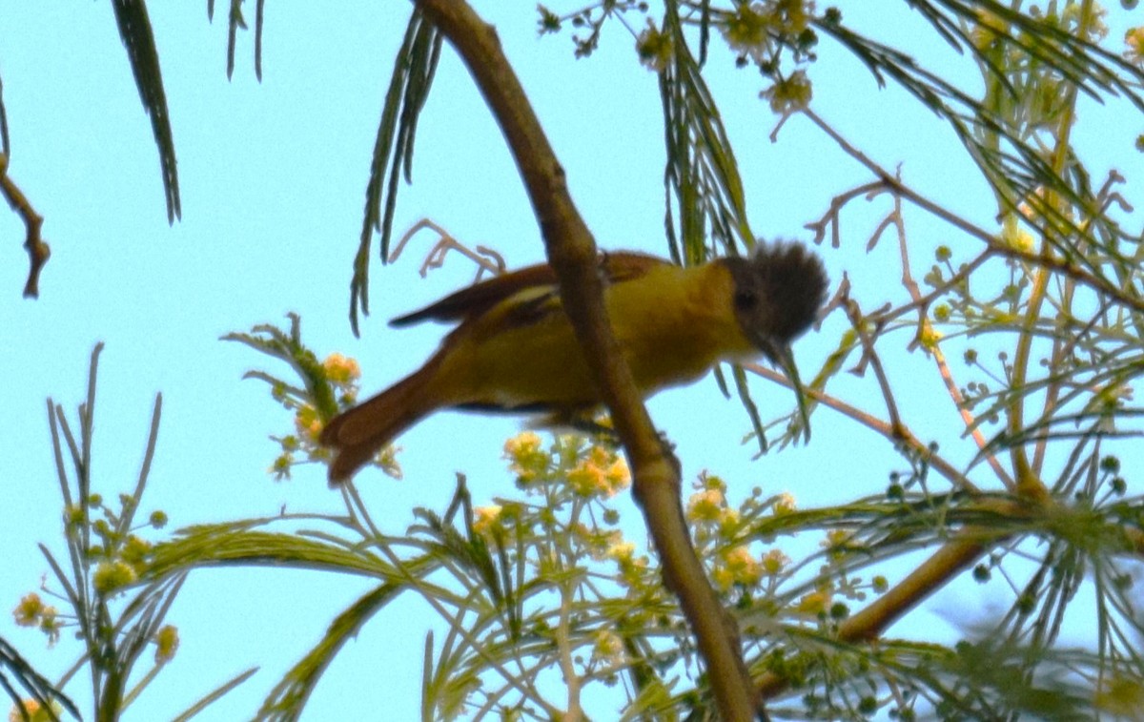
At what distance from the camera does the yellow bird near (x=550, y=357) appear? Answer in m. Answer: It's 0.686 m away.
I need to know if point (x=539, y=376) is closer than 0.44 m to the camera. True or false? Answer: False
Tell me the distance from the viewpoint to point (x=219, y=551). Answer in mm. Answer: Its depth is about 557 mm.
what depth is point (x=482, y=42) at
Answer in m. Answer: About 0.473 m from the camera.
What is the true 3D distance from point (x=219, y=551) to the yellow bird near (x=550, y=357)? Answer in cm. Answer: About 15.8 cm, straight-line.
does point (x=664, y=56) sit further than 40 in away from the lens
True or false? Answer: False
